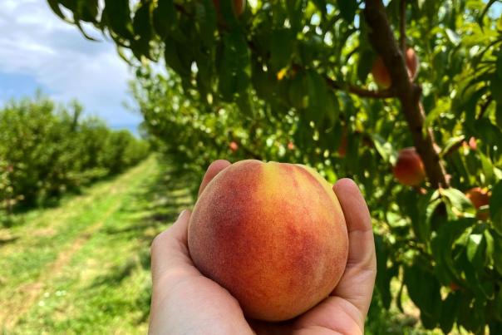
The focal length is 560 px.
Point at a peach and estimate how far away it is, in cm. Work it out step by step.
Pixel: (269, 238)
Edges: (213, 179), (327, 296)
Apparent span = √((327 − 213)² + (296 − 179)²) = 163 px
Actual span ≈ 7.8 cm
Depth = focal length × actual span ÷ apparent span = 560 × 7.8 ÷ 163 = 26.8 cm
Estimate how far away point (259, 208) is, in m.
0.27
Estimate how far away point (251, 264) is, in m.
0.26
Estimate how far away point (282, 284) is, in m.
0.26
